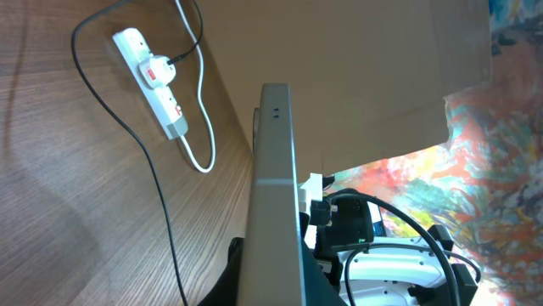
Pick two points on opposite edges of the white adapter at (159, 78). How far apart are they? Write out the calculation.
Actual span ≈ 6.6 cm
Opposite edges: (141, 89), (174, 70)
Span in pixels = √((174 - 141)² + (89 - 70)²) = 38 px
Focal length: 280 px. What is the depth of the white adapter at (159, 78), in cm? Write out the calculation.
Distance = focal length × actual span / span in pixels = 280 × 6.6 / 38 = 48.6 cm
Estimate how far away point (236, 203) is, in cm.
74.5
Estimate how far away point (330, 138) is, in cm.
93.8
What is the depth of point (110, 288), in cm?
33.0
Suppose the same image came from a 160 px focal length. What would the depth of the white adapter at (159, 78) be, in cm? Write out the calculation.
Distance = focal length × actual span / span in pixels = 160 × 6.6 / 38 = 27.8 cm
